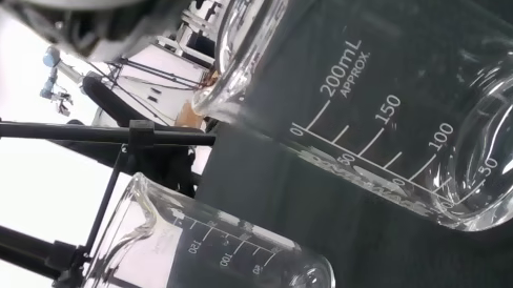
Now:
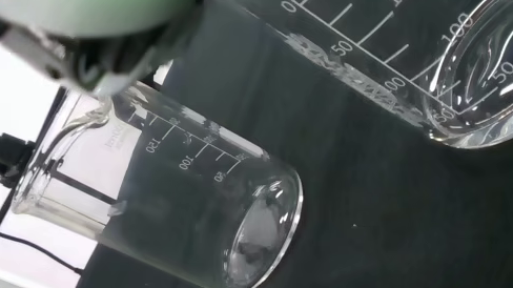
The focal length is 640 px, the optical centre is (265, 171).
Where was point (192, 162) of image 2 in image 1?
[231, 258]
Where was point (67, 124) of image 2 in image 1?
[120, 238]
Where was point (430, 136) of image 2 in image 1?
[439, 222]
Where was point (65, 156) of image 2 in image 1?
[120, 264]
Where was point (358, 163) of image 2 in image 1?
[381, 248]
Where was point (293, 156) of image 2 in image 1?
[324, 244]
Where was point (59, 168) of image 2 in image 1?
[114, 274]
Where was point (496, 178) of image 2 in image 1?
[498, 257]
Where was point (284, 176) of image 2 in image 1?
[316, 264]
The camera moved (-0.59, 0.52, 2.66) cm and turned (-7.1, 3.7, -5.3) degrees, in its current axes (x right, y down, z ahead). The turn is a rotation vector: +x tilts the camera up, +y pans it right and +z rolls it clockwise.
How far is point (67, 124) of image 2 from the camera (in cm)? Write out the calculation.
Same point in image 1: (120, 238)
Lens distortion: small
With the camera's turn undone = (120, 238) rotated by (7.1, -3.7, 5.3) degrees = (75, 143)
Shift in y = 143 - 124 = 19 px
Pixels from centre = 143 - 171 = -28 px
Depth = (focal length * move down - pixels from centre * move ahead) / shift = (640 * 0.52 - (-28) * 2.66) / 19 = (332.8 - (-74.48)) / 19 = 407.28 / 19 = 21.4 cm
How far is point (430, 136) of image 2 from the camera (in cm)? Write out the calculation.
Same point in image 1: (439, 222)
Lens distortion: small
With the camera's turn undone = (439, 222) rotated by (7.1, -3.7, 5.3) degrees = (393, 156)
Shift in x = 393 - 430 = -37 px
Pixels from centre = 393 - 265 = 128 px
Depth = (focal length * move right - pixels from centre * move ahead) / shift = (640 * (-0.59) - 128 * 2.66) / (-37) = (-377.6 - 340.48) / (-37) = -718.08 / (-37) = 19.4 cm
